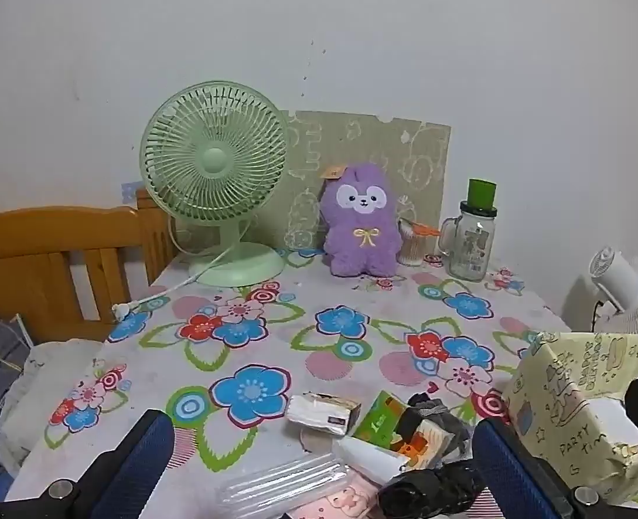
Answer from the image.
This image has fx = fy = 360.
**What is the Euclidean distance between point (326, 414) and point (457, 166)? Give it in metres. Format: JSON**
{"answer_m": 0.623}

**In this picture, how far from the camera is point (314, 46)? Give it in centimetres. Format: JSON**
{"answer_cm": 61.6}

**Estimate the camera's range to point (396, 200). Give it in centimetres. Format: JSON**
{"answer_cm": 73.5}

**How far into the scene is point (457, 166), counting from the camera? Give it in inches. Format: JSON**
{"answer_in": 27.9}

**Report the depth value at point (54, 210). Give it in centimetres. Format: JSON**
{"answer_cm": 65.1}

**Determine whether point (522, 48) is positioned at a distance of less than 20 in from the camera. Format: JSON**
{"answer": false}

